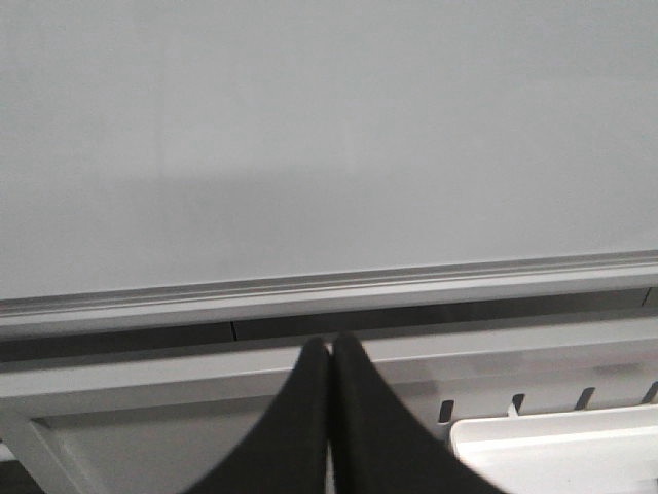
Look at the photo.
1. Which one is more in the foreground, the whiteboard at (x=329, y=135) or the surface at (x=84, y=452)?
The whiteboard at (x=329, y=135) is nearer.
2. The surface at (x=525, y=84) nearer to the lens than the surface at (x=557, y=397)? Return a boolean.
true
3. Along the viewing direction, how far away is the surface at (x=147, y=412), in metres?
I'd say 0.291 m.
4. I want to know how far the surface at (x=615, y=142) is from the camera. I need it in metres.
It's roughly 0.241 m from the lens.
